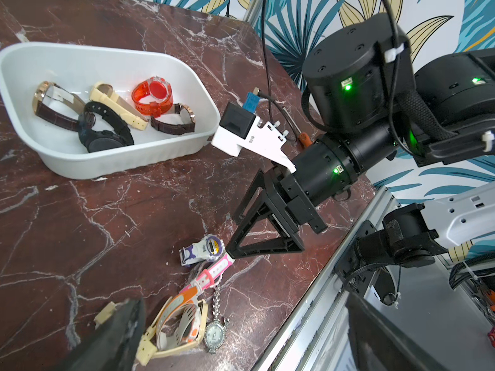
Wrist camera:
* **breadth of the red watch at (155,86):** 6.9 cm
* **larger camera distance the red watch at (155,86) or the beige watch at (103,94):** the red watch
